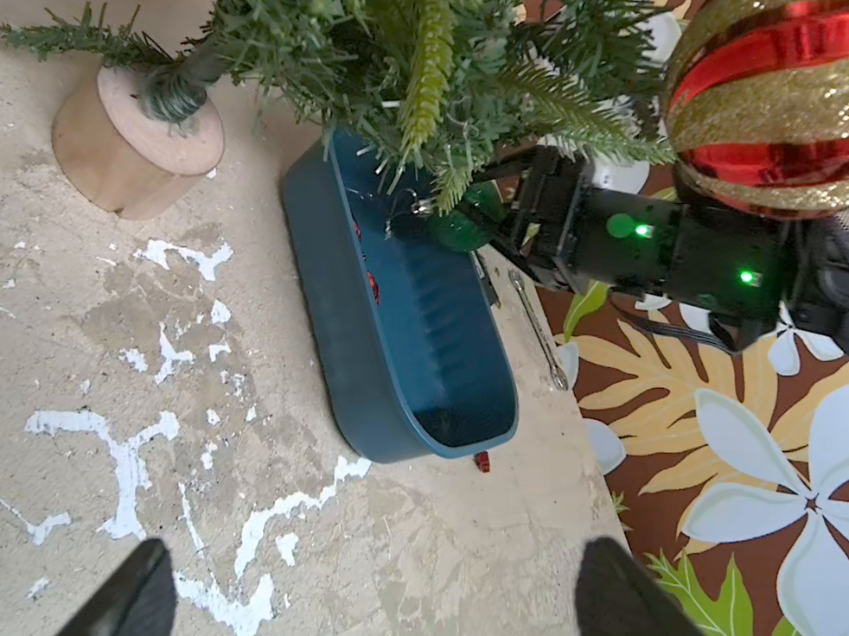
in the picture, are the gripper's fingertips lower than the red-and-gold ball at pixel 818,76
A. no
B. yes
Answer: B
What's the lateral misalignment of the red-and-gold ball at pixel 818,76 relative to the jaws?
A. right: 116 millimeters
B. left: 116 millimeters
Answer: A
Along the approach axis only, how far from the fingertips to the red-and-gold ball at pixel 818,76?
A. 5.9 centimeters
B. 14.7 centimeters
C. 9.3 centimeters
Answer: C
